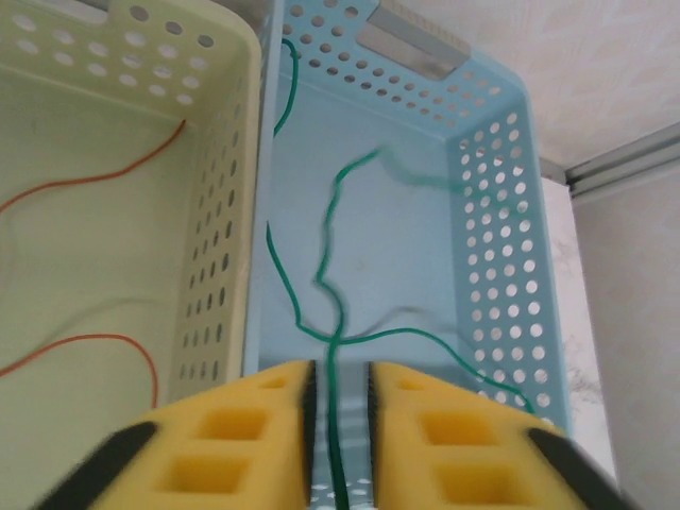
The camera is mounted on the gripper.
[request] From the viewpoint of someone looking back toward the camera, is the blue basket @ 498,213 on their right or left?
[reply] left
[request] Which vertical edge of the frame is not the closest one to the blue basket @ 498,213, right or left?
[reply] left
